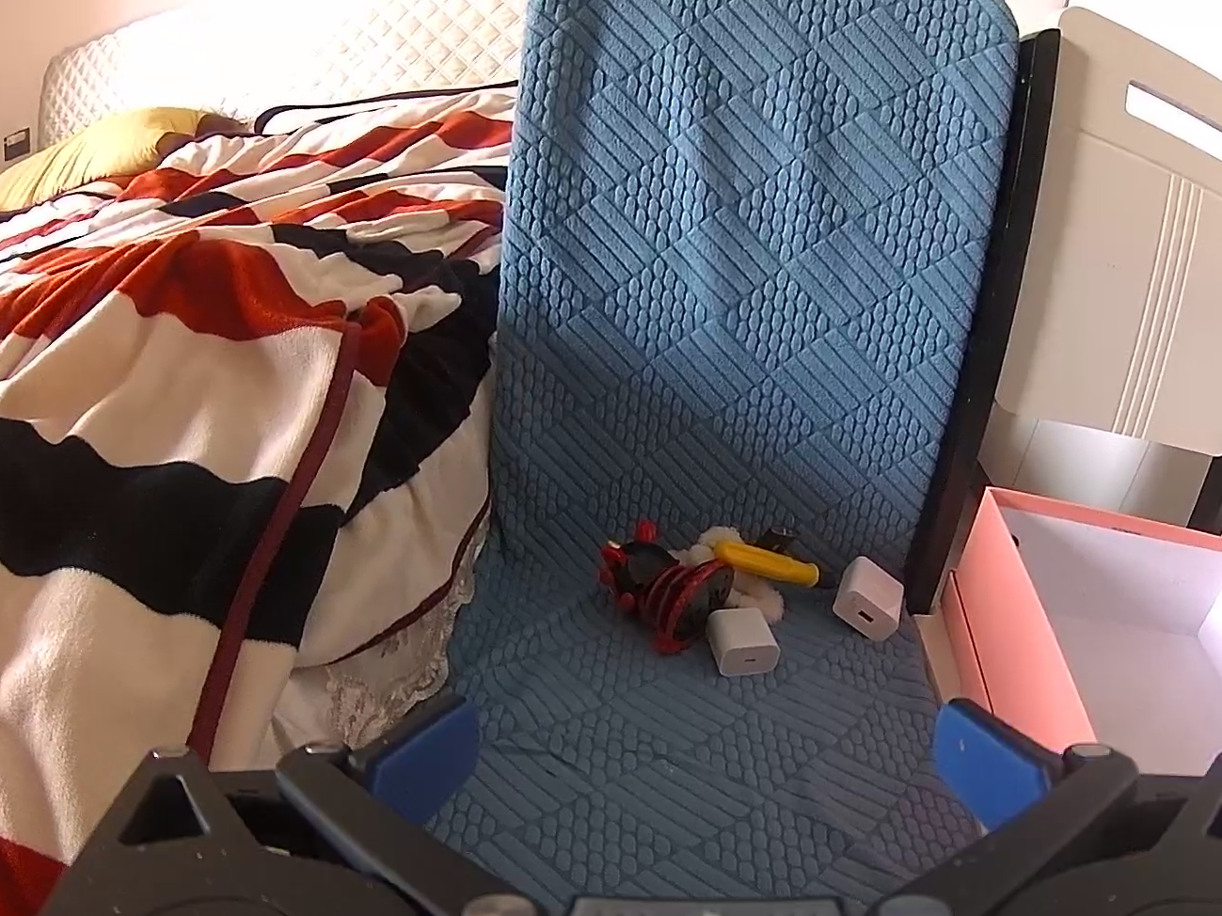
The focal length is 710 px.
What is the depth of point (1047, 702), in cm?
38.6
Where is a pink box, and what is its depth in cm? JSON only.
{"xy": [1162, 644], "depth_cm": 59.3}
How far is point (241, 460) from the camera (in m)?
0.302
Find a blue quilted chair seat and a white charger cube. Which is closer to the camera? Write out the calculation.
Blue quilted chair seat: at (759, 151), depth ≈ 44.6 cm
White charger cube: at (869, 601), depth ≈ 54.8 cm
Comparison: 44.6 < 54.8
Closer to the camera: blue quilted chair seat
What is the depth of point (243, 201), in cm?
72.4
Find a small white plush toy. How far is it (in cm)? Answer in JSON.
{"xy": [749, 592], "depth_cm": 56.3}
